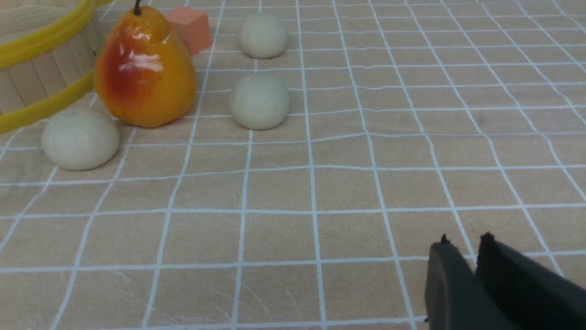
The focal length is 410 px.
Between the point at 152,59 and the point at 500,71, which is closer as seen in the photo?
the point at 152,59

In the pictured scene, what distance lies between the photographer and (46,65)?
35.4cm

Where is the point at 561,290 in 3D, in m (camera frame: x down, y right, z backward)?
(0.025, 0.055, -0.086)

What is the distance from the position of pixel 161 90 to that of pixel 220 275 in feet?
0.52

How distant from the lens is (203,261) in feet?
0.84

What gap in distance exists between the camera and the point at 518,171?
0.32 m

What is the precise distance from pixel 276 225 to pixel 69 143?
161 millimetres

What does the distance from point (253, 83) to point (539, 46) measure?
0.34 m

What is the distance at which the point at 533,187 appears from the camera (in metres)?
0.30

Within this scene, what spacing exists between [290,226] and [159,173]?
0.366ft

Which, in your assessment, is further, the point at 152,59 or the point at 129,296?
the point at 152,59

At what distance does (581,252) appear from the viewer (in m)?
0.26

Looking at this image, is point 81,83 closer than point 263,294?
No

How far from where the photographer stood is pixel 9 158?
0.33 m

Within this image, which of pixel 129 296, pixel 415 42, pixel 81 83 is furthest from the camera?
pixel 415 42

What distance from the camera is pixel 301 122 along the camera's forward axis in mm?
364

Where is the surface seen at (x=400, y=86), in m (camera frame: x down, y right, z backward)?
(-0.080, 0.105, -0.409)

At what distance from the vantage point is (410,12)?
1.771ft

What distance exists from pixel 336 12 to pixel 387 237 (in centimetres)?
36.6

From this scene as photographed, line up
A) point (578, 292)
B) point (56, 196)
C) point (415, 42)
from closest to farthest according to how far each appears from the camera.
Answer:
1. point (578, 292)
2. point (56, 196)
3. point (415, 42)

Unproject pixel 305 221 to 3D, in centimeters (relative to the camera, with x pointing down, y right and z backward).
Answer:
(3.5, 0.8, -27.9)

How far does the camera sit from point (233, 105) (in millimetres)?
347

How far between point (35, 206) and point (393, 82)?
12.79 inches
